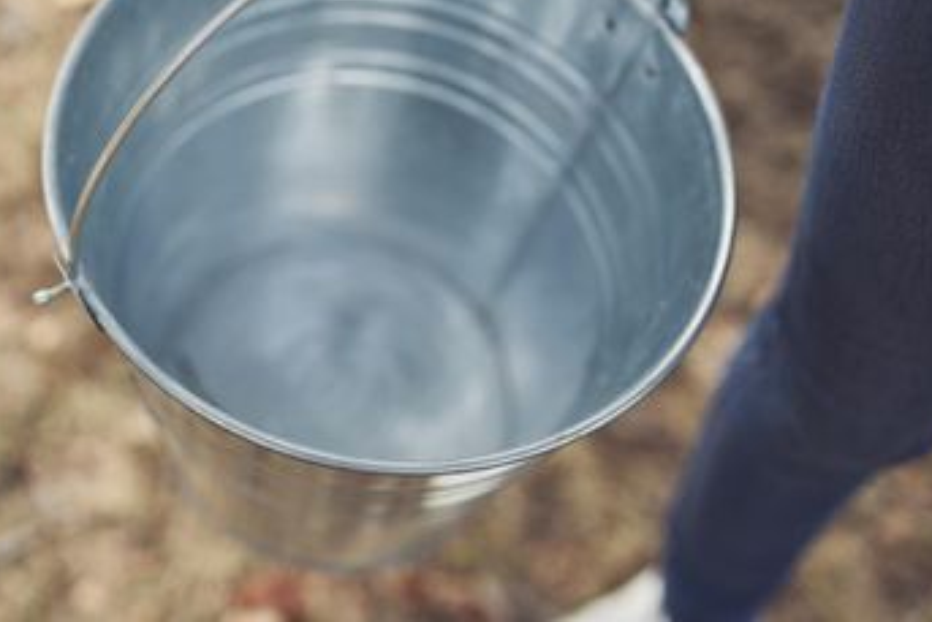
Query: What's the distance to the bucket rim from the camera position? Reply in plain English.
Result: From the lens, the bucket rim is about 693 mm away.
